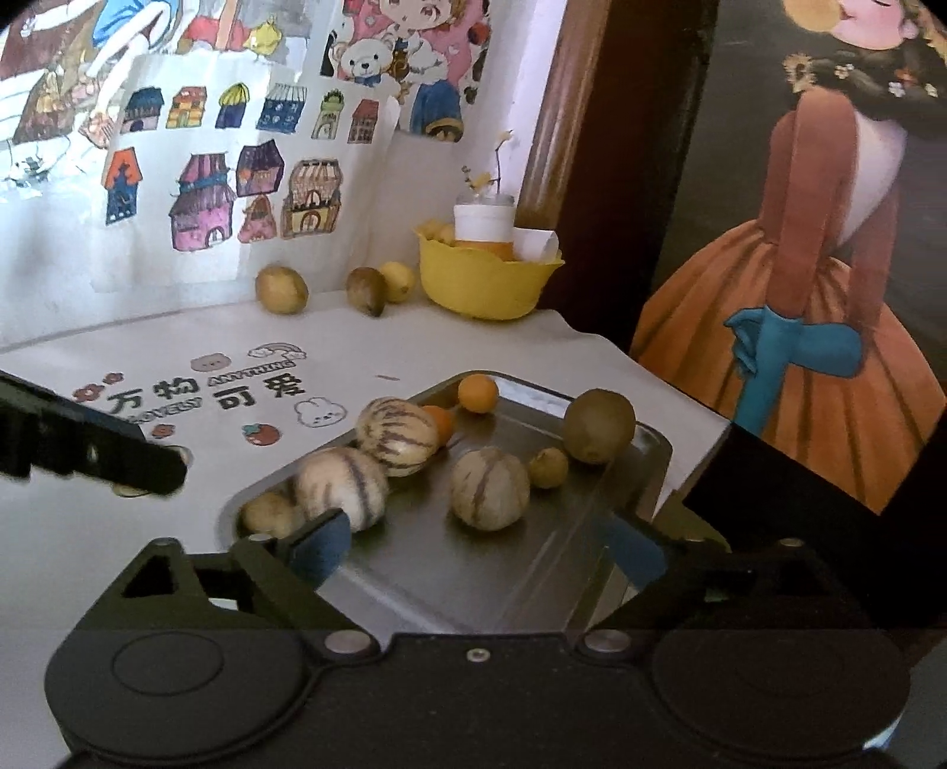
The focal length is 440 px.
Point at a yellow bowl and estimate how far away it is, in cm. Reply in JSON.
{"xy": [468, 281], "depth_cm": 53.2}
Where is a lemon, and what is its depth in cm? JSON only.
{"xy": [399, 276], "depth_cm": 55.6}
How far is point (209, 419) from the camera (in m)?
0.29
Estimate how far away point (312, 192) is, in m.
0.47
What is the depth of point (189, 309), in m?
0.43
